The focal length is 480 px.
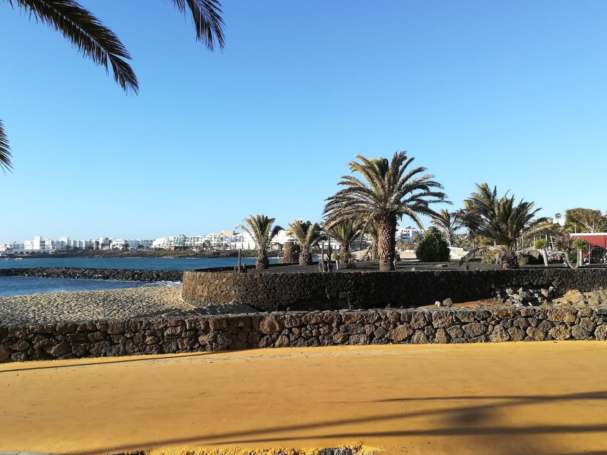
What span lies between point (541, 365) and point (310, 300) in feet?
42.7

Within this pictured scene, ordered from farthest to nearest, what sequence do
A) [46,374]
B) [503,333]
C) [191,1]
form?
[503,333]
[46,374]
[191,1]

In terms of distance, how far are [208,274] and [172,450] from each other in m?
18.7

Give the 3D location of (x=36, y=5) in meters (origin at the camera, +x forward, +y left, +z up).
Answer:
(6.61, 3.73, 3.10)

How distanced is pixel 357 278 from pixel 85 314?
49.8 ft

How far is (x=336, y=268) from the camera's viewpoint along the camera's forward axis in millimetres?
30784

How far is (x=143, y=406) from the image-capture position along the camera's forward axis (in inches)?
242

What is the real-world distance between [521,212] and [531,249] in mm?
9540

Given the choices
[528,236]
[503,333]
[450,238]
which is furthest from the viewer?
[450,238]

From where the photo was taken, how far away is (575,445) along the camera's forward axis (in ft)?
15.5

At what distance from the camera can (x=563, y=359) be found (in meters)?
8.11

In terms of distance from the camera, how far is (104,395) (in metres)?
6.57

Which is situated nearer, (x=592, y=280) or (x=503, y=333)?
(x=503, y=333)

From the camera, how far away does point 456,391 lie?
21.1 ft

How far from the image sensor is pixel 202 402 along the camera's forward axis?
6220 mm

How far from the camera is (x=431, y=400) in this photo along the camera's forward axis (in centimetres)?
604

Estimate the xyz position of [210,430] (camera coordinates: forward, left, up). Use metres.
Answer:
(5.23, 1.00, -2.21)

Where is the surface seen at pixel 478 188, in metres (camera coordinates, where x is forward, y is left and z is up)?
(27.93, -10.36, 2.30)

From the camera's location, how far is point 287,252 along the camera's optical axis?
143 feet

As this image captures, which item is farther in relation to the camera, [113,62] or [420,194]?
[420,194]

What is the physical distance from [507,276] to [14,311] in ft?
87.2

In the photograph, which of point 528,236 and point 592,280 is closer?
point 592,280

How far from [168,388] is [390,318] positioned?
178 inches
